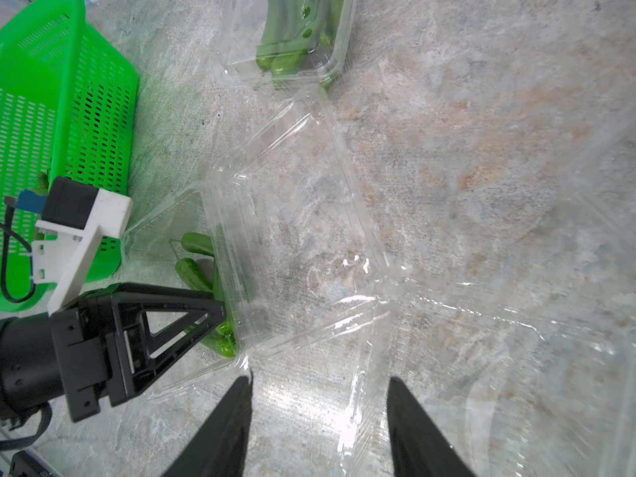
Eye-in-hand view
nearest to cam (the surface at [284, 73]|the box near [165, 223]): the surface at [284, 73]
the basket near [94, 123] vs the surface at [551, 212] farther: the basket near [94, 123]
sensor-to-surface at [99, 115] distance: 14 inches
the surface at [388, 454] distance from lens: 9 inches
